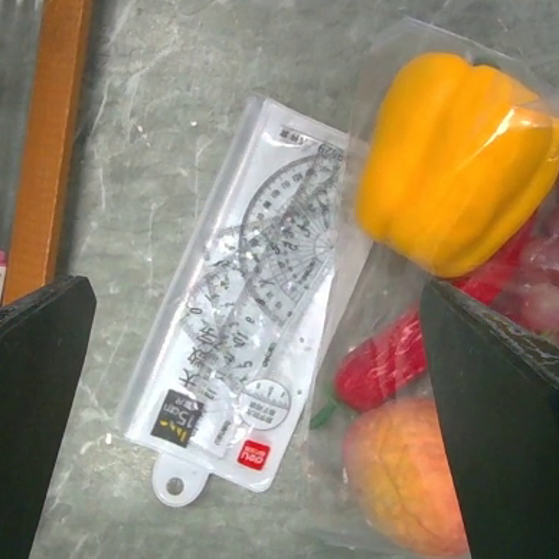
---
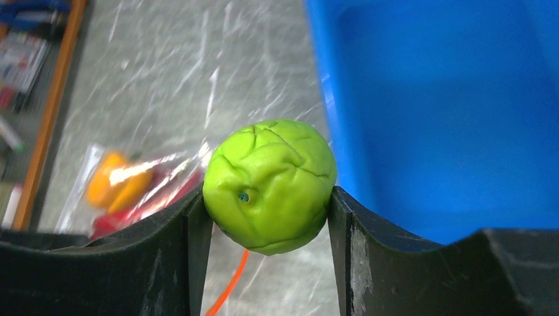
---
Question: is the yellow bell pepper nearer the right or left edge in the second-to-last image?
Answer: right

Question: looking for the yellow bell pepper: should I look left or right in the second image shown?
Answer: left

